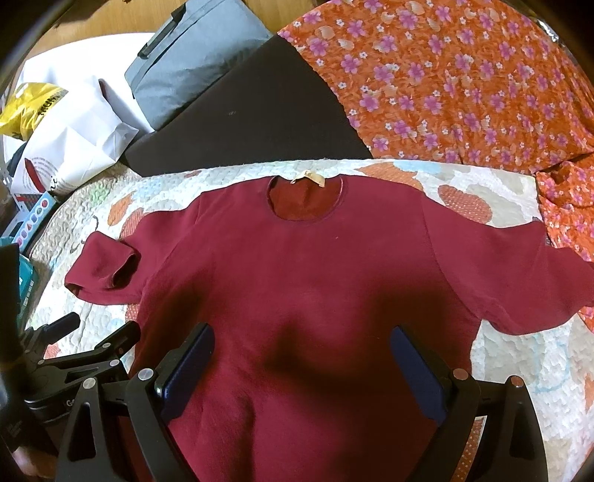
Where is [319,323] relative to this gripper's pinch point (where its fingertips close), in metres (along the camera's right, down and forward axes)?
(0.017, 0.016, 0.060)

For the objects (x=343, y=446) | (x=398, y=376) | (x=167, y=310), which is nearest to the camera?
(x=343, y=446)

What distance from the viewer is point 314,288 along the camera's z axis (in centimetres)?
21.3

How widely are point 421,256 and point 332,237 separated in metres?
0.098

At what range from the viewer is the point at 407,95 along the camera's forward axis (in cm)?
27.4

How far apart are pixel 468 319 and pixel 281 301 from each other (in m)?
0.177

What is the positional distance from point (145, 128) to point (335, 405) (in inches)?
33.01

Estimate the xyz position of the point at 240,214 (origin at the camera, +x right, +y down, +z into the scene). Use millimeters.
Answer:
(-76, -62, 290)

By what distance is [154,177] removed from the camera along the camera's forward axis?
0.470 metres

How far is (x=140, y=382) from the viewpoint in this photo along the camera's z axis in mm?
60

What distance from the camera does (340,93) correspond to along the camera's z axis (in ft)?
0.996

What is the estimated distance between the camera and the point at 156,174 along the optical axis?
502 mm

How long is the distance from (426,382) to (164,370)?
101 mm

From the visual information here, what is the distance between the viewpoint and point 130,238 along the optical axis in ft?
0.963

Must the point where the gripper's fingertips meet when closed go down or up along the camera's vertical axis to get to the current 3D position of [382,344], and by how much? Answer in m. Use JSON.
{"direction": "down", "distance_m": 0.031}

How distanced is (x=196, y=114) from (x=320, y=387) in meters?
0.517

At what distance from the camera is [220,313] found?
209 mm

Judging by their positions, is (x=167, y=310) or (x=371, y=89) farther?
(x=371, y=89)

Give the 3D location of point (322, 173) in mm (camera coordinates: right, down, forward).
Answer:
(37, -139, 341)

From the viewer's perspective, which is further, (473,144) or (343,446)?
(473,144)

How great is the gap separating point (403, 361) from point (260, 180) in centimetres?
30.9

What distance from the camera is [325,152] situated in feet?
1.300

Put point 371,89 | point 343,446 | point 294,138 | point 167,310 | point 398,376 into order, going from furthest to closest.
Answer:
point 294,138 → point 371,89 → point 167,310 → point 398,376 → point 343,446

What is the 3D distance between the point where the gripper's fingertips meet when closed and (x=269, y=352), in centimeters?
6.9

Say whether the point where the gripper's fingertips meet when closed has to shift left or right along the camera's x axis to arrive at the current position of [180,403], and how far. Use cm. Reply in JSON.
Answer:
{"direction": "left", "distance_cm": 4.7}

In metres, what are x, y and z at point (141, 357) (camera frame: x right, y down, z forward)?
(-0.164, 0.100, 0.183)

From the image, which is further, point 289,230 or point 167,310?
point 289,230
